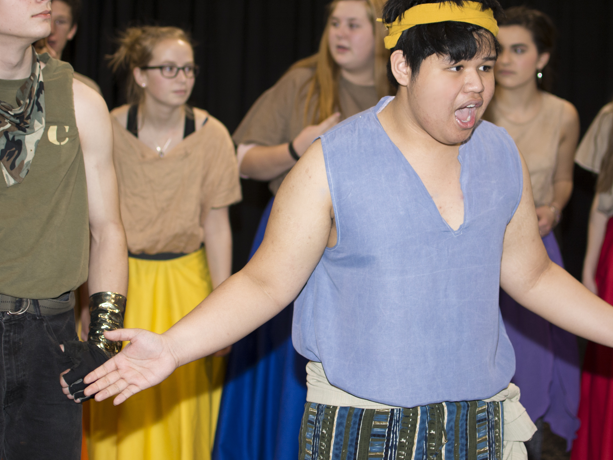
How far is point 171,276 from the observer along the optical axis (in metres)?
2.83

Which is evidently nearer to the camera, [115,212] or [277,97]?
[115,212]

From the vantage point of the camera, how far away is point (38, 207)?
1846 mm

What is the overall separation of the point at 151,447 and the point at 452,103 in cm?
172

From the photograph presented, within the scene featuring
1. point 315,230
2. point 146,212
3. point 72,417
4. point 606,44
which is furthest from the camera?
point 606,44

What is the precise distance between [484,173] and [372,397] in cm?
51

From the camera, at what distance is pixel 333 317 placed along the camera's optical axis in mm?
1651

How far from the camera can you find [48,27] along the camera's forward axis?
72.2 inches

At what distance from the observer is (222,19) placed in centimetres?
507

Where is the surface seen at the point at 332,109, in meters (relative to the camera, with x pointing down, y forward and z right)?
(-0.43, 2.89, 0.09)

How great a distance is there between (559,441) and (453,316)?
2762 mm

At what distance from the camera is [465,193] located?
64.8 inches

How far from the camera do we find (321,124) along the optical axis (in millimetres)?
2758

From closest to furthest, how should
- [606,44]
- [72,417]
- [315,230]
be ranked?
[315,230]
[72,417]
[606,44]

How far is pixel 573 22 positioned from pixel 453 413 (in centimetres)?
437

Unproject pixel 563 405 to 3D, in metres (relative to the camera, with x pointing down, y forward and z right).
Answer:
(0.66, 3.07, 0.97)

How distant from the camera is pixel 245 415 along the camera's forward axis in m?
3.03

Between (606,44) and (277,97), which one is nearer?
(277,97)

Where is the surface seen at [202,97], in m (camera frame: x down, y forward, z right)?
(-0.83, 5.18, -0.65)

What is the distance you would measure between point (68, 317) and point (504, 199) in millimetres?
1042

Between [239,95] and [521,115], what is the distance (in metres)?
2.38

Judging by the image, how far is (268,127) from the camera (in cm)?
305

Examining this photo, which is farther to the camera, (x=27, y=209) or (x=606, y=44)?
(x=606, y=44)
